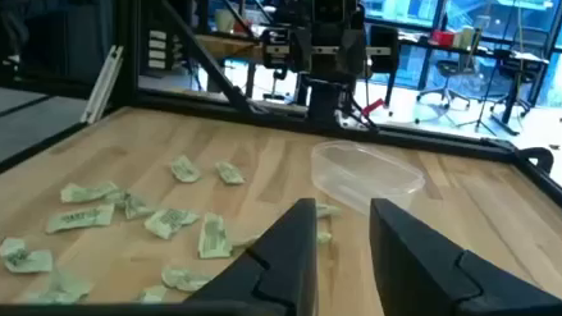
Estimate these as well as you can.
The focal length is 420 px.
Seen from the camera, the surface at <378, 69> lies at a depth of 56.6 cm.
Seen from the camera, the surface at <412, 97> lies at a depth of 387.6 cm.
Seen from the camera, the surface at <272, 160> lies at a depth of 62.1 cm.
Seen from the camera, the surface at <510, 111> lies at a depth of 381.7 cm.
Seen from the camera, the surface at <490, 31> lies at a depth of 376.0 cm.
